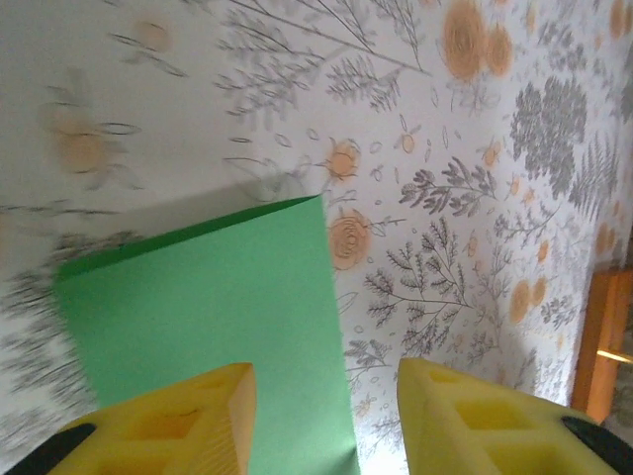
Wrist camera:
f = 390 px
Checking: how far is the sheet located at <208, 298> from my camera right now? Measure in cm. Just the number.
12.9

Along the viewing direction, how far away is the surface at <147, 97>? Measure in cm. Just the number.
12.2

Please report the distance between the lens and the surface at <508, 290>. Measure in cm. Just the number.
31.4

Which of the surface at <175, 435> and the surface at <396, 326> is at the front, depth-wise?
surface at <175, 435>

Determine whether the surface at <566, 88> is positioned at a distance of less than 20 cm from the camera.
no

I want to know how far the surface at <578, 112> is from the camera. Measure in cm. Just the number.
35.5

